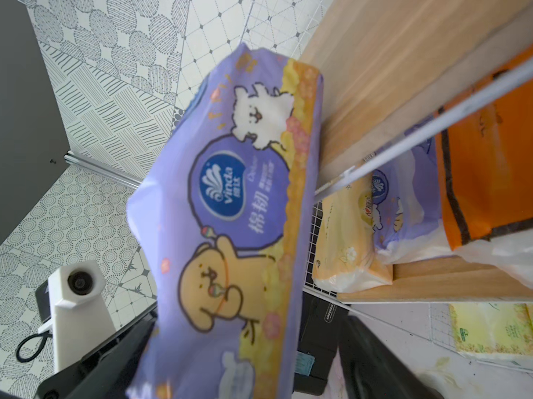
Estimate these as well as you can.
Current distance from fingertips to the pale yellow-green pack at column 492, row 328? 403 mm.
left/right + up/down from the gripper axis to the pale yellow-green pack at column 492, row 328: Right: 315 mm; down: 202 mm.
